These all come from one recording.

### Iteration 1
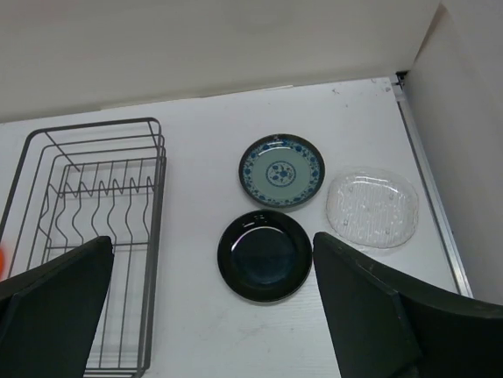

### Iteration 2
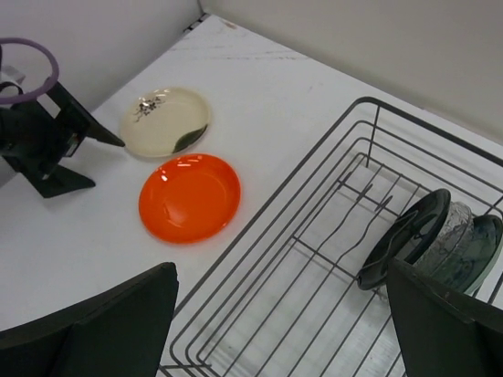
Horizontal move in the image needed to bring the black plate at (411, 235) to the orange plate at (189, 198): left.
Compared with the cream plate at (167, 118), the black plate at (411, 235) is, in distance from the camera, closer.
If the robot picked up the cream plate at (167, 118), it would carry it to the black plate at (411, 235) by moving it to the right in the frame.
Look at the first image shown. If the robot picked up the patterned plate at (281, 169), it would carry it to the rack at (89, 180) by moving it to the left in the frame.
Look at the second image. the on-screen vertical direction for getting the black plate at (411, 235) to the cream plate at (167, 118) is up
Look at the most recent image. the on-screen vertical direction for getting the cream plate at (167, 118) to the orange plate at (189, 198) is down
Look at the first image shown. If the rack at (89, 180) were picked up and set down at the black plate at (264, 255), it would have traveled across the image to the right.
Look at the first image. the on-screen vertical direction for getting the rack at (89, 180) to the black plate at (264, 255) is down
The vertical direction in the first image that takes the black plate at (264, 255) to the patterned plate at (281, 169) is up.
